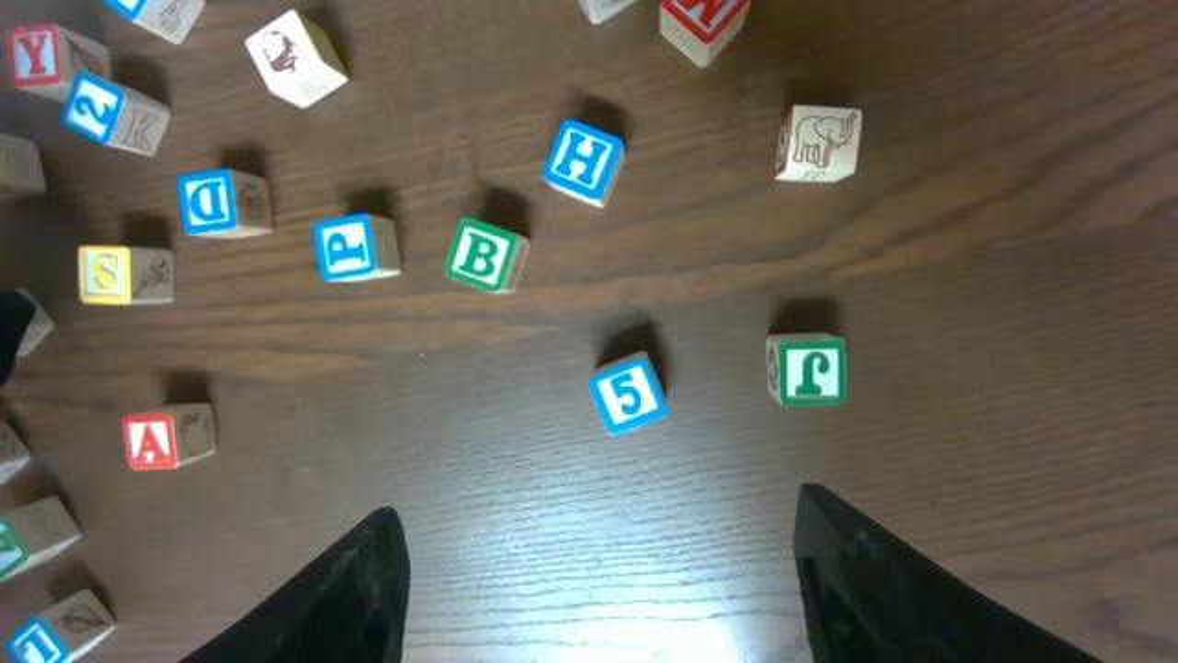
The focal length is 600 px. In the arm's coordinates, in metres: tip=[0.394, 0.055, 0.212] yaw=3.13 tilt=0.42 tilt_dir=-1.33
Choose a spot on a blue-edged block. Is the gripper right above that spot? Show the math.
Blue-edged block: at (582, 168)
Where the gripper would land: (630, 395)
Error right in the picture ≈ -0.023 m
Error up in the picture ≈ 0.106 m
Picture right, in the arm's axes = (cos(yaw), sin(yaw)) = (cos(3.13), sin(3.13)) = (-1.000, 0.012)
Picture up, in the arm's axes = (-sin(yaw), cos(yaw)) = (-0.012, -1.000)
Move = error right × picture right + error up × picture up = -0.023 × (-1.000, 0.012) + 0.106 × (-0.012, -1.000) = (0.022, -0.106) m
Goal = tip + move = (0.394, 0.055) + (0.022, -0.106) = (0.416, -0.051) m
Distance to move = √(0.022² + (-0.106)²) = 0.108 m
Lined up (within 0.02 m)? 0.108 ≥ 0.02, so no
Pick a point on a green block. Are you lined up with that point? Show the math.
Green block: at (807, 358)
Where the gripper would land: (630, 395)
Error right in the picture ≈ 0.081 m
Error up in the picture ≈ 0.018 m
Picture right, in the arm's axes = (cos(yaw), sin(yaw)) = (cos(3.13), sin(3.13)) = (-1.000, 0.012)
Picture up, in the arm's axes = (-sin(yaw), cos(yaw)) = (-0.012, -1.000)
Move = error right × picture right + error up × picture up = 0.081 × (-1.000, 0.012) + 0.018 × (-0.012, -1.000) = (-0.081, -0.017) m
Goal = tip + move = (0.394, 0.055) + (-0.081, -0.017) = (0.313, 0.038) m
Distance to move = √((-0.081)² + (-0.017)²) = 0.083 m
Lined up (within 0.02 m)? 0.083 ≥ 0.02, so no
